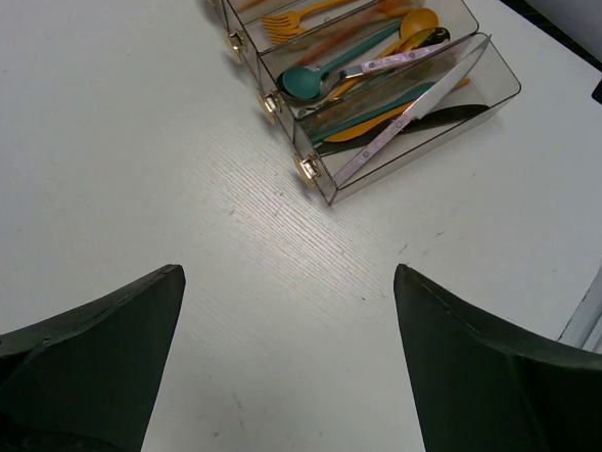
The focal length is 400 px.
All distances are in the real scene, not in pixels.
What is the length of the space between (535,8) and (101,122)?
1.802 feet

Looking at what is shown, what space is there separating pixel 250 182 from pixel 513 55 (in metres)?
0.35

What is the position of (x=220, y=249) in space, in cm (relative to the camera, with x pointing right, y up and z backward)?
(-8.4, -2.4, -42.0)

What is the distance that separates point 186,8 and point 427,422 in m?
0.51

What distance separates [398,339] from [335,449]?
12.4cm

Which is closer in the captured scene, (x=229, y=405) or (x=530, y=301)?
(x=229, y=405)

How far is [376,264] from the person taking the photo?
0.42 metres

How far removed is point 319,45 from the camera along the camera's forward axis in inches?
18.05

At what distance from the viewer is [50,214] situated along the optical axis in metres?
0.42

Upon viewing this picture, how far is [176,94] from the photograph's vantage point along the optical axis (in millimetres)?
452

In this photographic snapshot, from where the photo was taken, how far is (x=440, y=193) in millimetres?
442

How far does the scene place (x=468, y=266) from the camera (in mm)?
428

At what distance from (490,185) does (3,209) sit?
1.729 ft

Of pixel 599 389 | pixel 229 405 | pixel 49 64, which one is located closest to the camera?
pixel 599 389

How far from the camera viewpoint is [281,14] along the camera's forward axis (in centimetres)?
47.0

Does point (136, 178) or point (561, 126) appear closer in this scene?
point (136, 178)

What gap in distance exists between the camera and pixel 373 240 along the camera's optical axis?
1.407ft

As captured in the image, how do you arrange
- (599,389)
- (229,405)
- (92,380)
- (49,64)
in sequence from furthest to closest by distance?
(49,64)
(229,405)
(92,380)
(599,389)

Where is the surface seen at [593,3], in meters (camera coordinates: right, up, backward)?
(0.337, 0.256, -0.457)

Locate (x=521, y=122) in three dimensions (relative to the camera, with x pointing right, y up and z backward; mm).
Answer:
(258, 121, -463)

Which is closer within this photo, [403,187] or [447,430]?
[447,430]

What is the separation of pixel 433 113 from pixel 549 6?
0.712 feet

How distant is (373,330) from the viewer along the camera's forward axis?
16.17 inches
